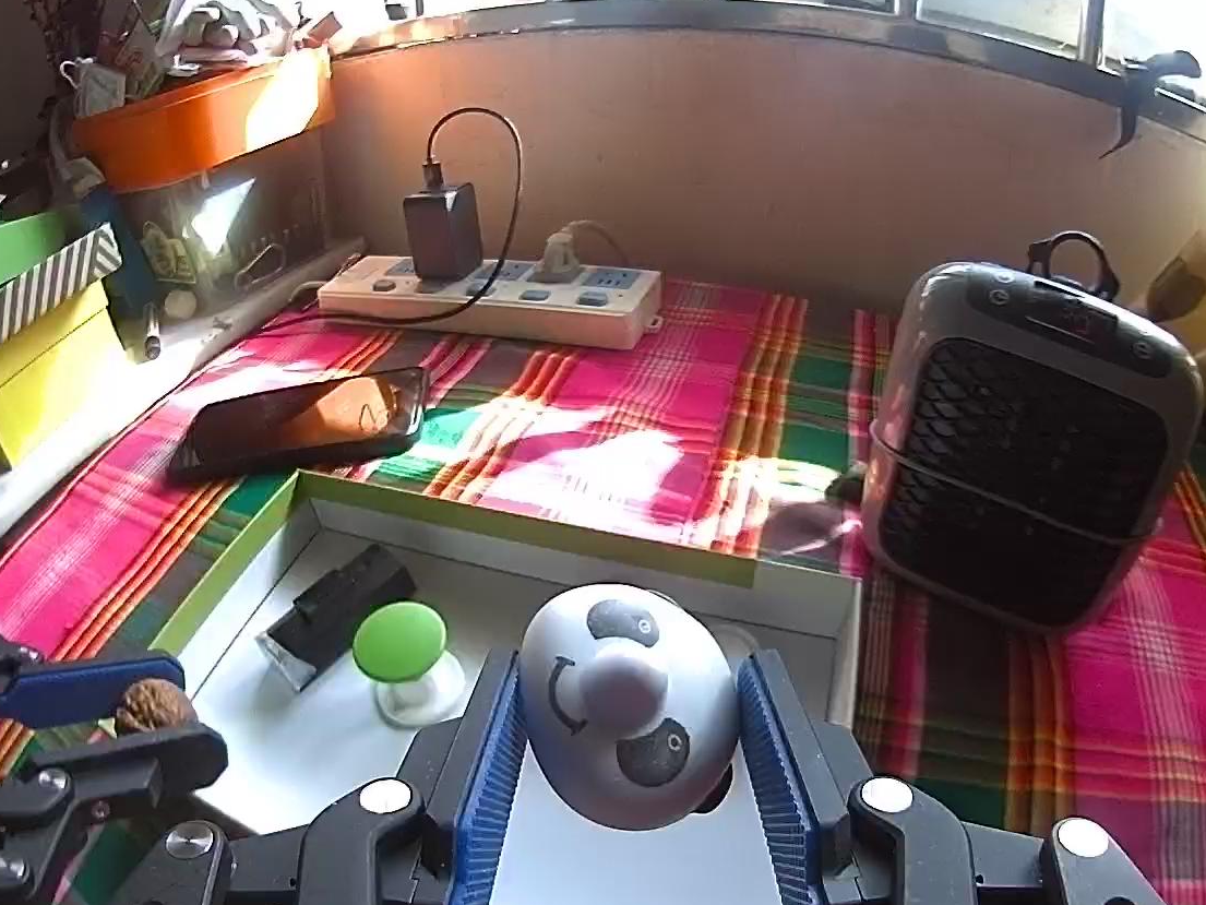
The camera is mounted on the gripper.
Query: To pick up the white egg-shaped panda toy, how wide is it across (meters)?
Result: approximately 0.036 m
